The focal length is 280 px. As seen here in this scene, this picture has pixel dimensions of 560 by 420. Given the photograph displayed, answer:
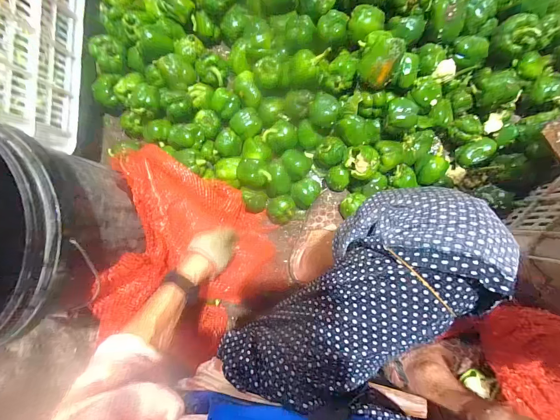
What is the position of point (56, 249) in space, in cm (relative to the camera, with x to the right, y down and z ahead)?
(-27.7, 4.8, 34.7)

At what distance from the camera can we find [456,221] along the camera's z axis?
0.23 metres

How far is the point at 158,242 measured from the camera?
572mm

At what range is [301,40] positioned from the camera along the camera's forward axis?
587mm

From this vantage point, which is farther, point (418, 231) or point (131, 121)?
point (131, 121)

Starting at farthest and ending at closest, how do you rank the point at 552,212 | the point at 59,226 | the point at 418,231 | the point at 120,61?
the point at 120,61 → the point at 552,212 → the point at 59,226 → the point at 418,231

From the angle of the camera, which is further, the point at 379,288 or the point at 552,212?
the point at 552,212

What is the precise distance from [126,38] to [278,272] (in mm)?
624

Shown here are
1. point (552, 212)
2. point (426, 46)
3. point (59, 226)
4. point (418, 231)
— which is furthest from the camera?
point (426, 46)

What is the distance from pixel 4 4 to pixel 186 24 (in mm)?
315

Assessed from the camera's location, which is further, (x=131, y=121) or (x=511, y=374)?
(x=131, y=121)

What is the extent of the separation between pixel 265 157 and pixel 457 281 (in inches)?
18.07

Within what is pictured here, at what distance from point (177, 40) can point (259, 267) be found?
1.796 feet

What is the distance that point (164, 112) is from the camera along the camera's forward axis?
614 millimetres

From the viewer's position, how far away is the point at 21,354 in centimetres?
72.7

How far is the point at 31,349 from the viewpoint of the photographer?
2.400ft

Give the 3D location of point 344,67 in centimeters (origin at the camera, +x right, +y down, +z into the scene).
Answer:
(13.0, -28.8, 56.7)

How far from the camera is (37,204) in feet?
1.09

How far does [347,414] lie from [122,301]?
41.3cm

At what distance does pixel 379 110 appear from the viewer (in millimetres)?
565

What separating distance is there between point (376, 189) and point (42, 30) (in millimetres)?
715

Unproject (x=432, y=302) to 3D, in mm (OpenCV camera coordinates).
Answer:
(126, 76, 232)

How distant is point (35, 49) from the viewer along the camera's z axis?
20.39 inches
